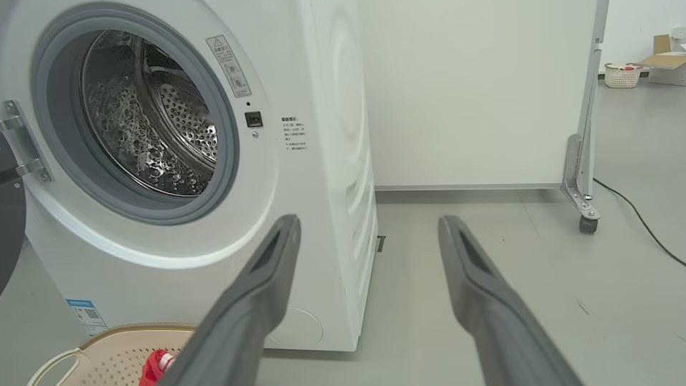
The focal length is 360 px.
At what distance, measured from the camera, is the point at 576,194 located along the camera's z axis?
3.402ft

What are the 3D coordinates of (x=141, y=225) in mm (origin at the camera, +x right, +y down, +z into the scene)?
(-348, 56, 617)

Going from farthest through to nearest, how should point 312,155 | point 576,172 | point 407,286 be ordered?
1. point 576,172
2. point 407,286
3. point 312,155

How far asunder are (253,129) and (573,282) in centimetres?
76.9

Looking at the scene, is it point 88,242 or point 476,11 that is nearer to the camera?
point 88,242

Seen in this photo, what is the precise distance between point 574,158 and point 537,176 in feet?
0.384

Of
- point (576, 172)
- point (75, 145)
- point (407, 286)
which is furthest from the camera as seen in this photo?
point (576, 172)

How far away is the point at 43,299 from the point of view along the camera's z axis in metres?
1.008

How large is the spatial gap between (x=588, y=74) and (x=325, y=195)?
0.928m

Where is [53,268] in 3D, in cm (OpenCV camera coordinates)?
(-57.0, 14.9, 69.0)

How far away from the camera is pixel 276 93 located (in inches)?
18.77

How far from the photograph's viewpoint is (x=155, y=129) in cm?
86.4

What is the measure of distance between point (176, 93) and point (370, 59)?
0.542 metres

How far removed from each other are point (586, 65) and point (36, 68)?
4.046ft

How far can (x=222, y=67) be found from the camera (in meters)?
0.492

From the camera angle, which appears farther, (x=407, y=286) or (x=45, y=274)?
(x=45, y=274)

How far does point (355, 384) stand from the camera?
613 millimetres

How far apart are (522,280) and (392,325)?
0.337 meters

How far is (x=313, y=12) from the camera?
0.472 meters

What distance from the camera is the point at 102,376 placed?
1.951ft

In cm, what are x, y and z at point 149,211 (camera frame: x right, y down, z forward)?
(-32.5, 3.1, 60.1)

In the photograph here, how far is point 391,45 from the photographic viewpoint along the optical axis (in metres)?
1.061

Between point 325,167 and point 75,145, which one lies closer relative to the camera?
point 325,167
